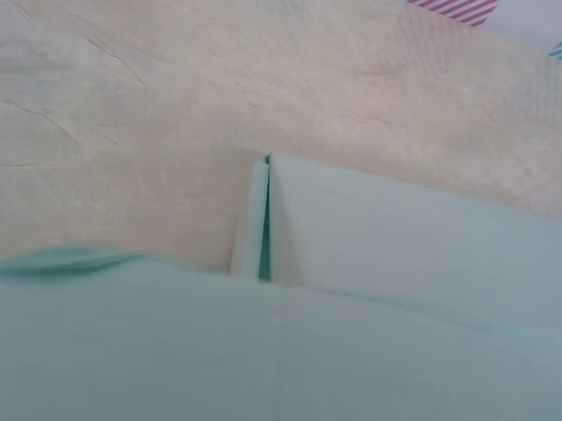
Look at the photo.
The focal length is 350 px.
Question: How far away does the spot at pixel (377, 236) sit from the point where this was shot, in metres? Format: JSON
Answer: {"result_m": 0.182}

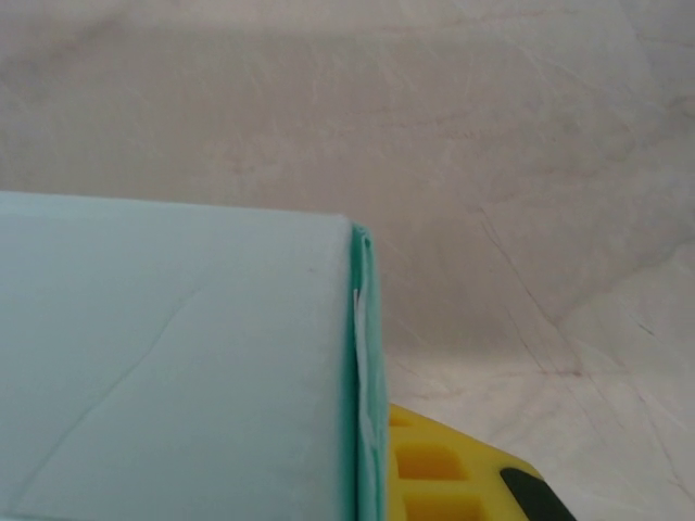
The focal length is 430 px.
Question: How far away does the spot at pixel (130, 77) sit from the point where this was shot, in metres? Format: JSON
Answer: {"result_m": 0.156}

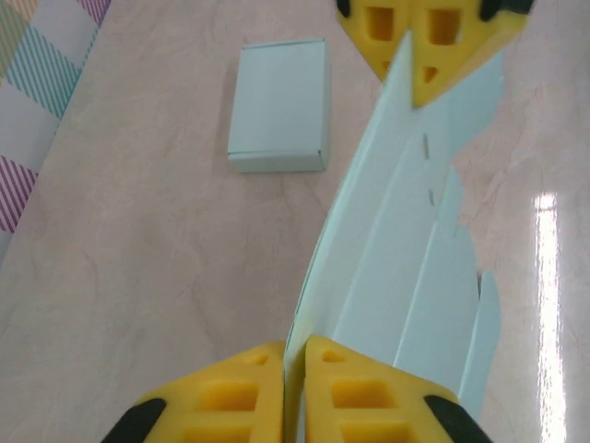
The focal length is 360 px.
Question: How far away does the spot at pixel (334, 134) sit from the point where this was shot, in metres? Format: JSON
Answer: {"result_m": 0.426}

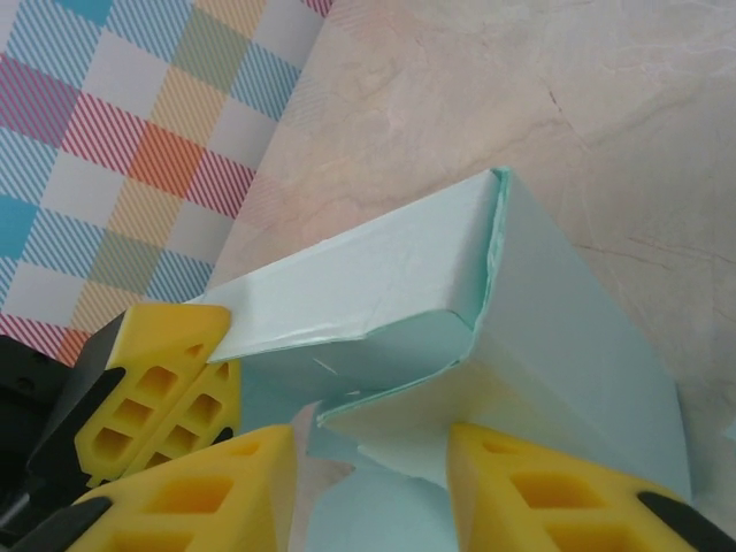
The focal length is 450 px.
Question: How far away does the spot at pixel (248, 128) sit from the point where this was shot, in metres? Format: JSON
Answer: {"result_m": 0.714}

